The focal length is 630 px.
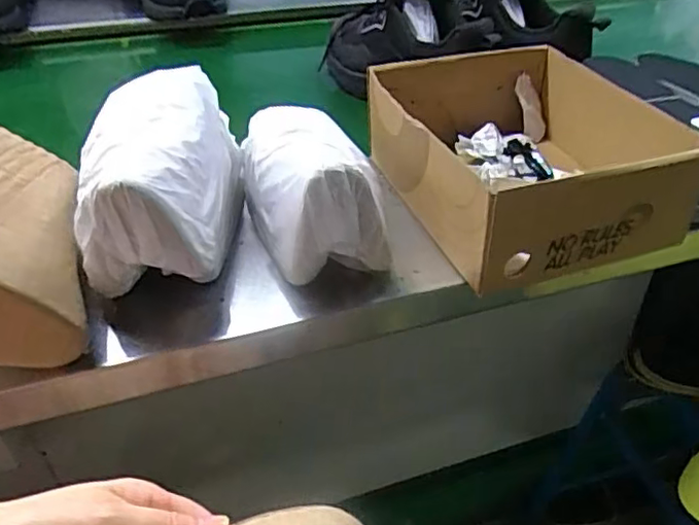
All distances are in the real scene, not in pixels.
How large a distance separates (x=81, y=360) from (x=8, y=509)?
17.7 cm

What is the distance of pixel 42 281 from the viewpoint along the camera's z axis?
444 millimetres

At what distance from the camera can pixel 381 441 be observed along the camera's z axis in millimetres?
828

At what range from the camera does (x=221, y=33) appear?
1058 millimetres

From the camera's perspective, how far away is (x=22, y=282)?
0.430 meters

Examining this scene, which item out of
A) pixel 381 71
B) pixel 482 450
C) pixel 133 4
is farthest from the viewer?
pixel 133 4

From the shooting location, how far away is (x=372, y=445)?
82.7 centimetres

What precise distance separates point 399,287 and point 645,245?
218 millimetres

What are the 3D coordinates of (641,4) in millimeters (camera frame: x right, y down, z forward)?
(584, -512, 1235)

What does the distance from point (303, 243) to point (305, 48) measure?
612mm

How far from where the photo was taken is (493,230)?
471 millimetres

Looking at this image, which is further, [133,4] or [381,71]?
[133,4]

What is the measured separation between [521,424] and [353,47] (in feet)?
2.000

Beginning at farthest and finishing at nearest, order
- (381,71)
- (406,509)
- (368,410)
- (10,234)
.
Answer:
1. (406,509)
2. (368,410)
3. (381,71)
4. (10,234)

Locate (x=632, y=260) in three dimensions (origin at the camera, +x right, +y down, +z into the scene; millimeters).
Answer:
(253, -2, 539)

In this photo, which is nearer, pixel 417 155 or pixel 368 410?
pixel 417 155

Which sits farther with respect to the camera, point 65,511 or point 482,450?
point 482,450

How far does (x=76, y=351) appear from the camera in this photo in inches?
18.06

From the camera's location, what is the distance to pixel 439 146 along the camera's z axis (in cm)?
50.0

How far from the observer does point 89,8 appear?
125.2 centimetres

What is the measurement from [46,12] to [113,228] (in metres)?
1.008

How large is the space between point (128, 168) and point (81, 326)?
0.115 metres

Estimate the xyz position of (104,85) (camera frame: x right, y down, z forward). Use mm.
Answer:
(-387, -279, 1073)
